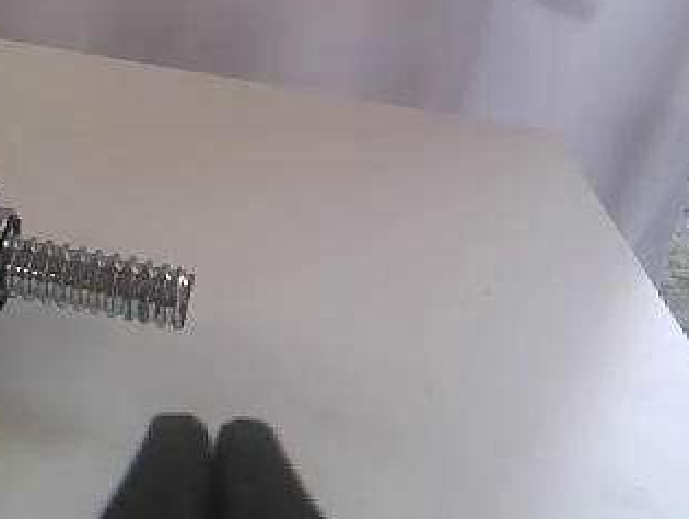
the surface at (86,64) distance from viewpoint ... 71 centimetres
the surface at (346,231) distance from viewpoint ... 58 centimetres
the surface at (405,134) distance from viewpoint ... 72 centimetres
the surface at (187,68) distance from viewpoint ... 79 centimetres
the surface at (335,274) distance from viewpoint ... 53 centimetres
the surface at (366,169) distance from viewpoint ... 65 centimetres
